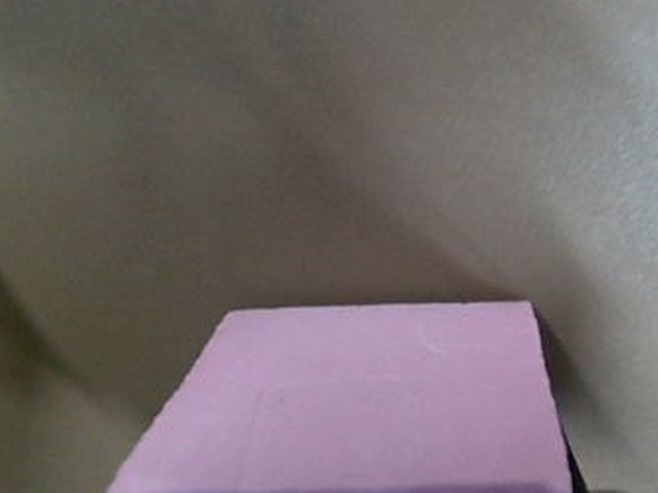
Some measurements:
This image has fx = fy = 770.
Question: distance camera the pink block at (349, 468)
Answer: 10.5 centimetres

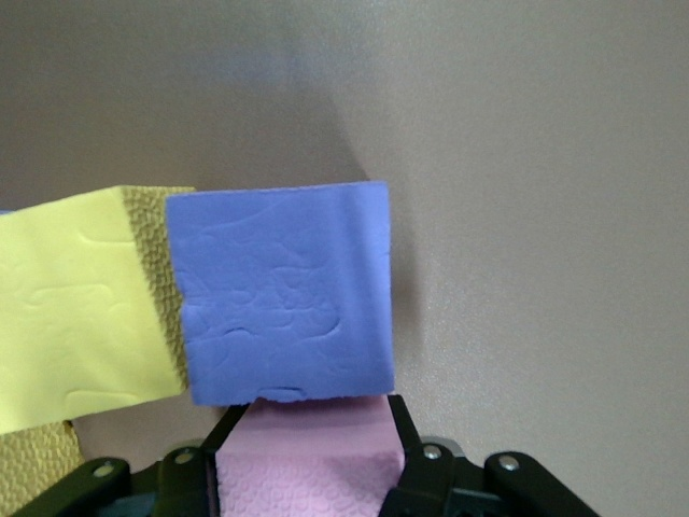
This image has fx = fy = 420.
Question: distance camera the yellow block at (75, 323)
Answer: 11.3 centimetres

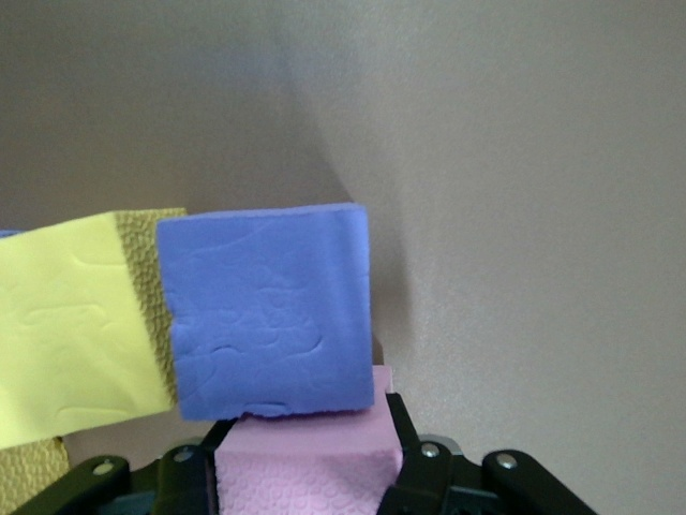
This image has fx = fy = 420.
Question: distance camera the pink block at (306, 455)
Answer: 11.2 centimetres

